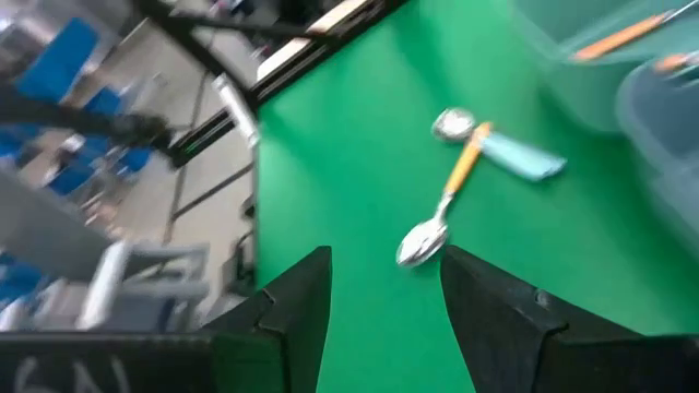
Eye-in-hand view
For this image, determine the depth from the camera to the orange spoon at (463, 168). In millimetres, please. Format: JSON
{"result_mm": 392}
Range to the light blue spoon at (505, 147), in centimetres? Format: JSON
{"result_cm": 37.4}
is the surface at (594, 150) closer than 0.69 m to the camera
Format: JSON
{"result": true}
